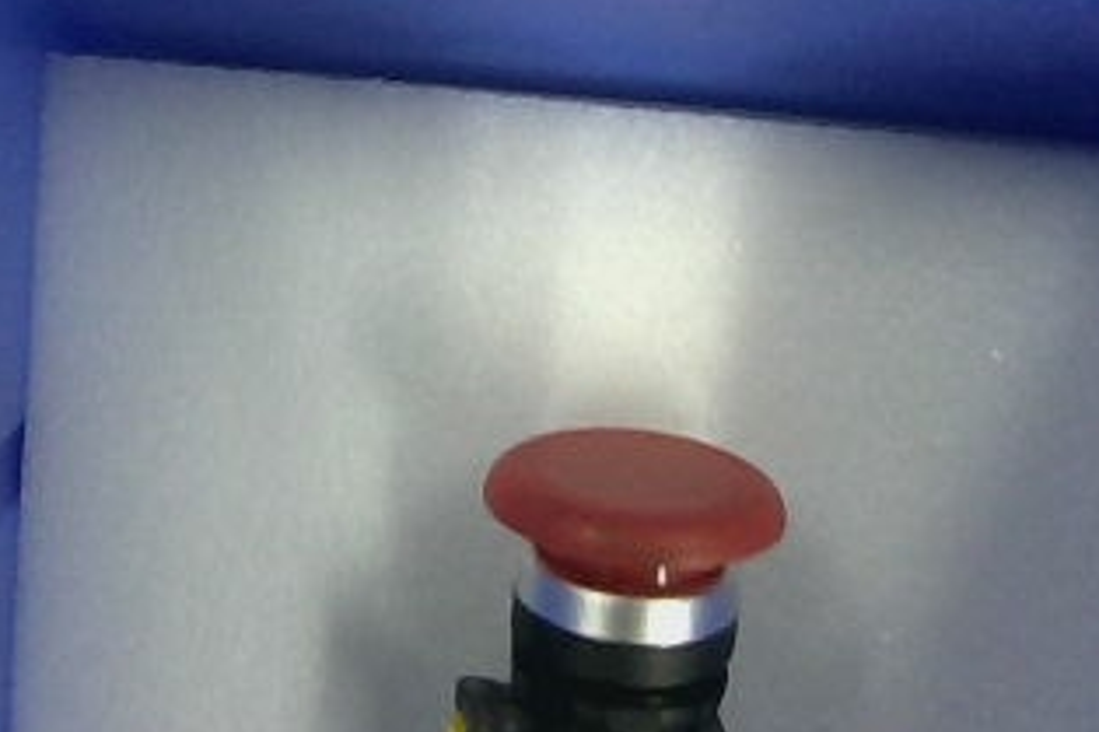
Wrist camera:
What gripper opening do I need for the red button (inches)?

1.5 inches

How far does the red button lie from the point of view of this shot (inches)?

7.9 inches

